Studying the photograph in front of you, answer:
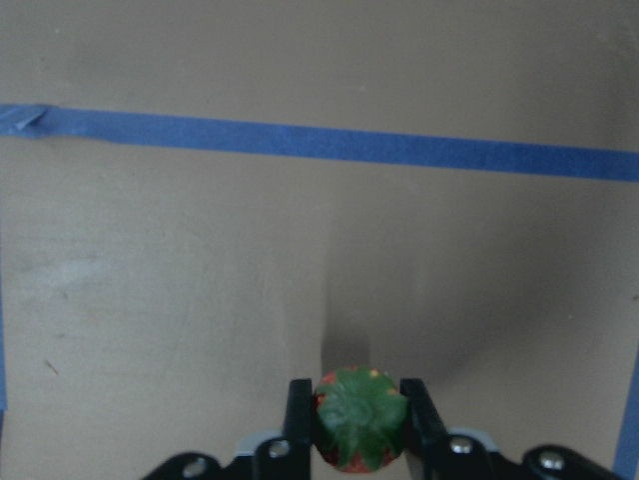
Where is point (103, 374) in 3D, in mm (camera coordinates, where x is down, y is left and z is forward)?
(48, 79, 169)

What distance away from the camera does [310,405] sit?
0.459 feet

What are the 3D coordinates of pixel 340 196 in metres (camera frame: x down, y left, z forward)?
(-0.015, -0.007, 0.159)

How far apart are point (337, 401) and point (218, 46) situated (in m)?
0.117

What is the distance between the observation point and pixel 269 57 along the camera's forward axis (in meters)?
0.150

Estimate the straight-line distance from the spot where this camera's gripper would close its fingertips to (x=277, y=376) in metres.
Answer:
0.031

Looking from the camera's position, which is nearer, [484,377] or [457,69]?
[457,69]

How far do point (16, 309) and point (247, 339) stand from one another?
82mm

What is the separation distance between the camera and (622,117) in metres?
0.156

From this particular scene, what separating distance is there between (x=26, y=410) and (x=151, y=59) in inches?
5.29

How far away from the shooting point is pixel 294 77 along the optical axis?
15.1 centimetres

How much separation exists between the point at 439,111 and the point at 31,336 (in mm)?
163

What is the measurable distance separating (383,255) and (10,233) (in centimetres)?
12.9

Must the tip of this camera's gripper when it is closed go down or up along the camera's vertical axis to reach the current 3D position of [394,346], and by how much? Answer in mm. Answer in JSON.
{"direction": "up", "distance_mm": 19}

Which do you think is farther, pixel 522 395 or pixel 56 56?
pixel 522 395

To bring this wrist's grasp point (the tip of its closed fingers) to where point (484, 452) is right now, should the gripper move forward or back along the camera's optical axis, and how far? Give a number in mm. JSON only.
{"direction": "back", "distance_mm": 50}

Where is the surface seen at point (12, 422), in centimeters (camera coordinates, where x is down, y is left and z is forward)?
(6.7, 11.5, 17.1)

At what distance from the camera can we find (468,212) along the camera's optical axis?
6.35 inches

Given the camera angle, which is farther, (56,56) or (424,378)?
(424,378)

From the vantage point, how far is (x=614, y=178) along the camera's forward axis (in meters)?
0.160

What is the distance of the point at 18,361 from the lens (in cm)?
16.7

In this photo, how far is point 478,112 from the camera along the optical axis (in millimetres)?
155

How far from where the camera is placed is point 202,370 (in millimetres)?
170

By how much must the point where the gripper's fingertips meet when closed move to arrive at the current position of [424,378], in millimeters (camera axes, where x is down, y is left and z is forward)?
(-7, -26, 12)

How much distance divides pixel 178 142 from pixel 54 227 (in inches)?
2.05
